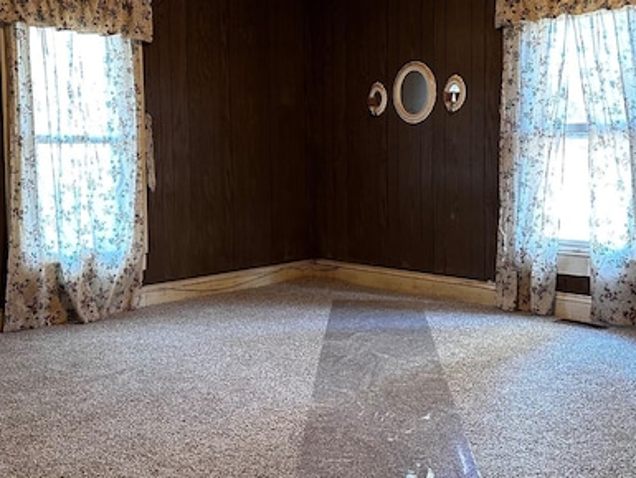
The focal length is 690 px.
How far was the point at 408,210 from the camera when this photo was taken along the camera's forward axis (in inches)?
220

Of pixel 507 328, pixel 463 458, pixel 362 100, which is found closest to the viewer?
pixel 463 458

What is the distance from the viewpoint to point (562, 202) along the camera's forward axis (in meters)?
4.70

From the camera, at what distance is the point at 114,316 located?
4724 millimetres

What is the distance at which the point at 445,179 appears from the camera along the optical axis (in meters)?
5.32

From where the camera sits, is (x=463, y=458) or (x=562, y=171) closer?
(x=463, y=458)

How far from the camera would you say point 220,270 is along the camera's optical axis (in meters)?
5.64

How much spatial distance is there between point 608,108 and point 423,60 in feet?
4.88

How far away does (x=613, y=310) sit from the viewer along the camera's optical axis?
14.6ft

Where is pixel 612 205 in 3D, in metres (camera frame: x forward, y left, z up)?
(4.45, -1.82, 0.21)

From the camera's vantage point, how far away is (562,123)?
4.61m

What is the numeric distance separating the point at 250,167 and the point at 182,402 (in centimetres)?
302

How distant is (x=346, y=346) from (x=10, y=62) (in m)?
2.69

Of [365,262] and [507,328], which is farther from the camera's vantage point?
[365,262]

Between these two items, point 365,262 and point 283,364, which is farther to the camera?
point 365,262

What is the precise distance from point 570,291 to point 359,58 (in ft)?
8.18

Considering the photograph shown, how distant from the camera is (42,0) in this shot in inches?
167

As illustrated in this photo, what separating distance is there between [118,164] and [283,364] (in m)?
1.96

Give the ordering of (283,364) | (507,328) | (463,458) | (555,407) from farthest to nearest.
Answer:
(507,328) > (283,364) > (555,407) > (463,458)

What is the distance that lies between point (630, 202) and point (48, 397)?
348 centimetres

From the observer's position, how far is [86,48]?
451 cm

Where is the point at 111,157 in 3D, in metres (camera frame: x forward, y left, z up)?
(4.68, 1.43, 0.56)

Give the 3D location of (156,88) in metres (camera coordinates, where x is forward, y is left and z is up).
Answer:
(5.05, 1.21, 1.12)
